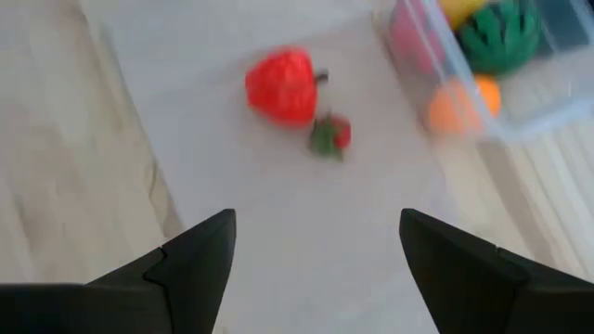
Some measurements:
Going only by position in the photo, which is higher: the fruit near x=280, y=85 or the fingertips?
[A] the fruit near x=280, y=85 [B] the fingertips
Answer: A
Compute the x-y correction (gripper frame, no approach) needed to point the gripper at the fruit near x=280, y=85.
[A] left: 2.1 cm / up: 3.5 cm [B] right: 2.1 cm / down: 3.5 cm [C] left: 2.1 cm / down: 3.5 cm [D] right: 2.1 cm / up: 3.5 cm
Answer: A
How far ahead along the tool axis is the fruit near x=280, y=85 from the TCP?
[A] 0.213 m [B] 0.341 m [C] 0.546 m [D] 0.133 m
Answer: D
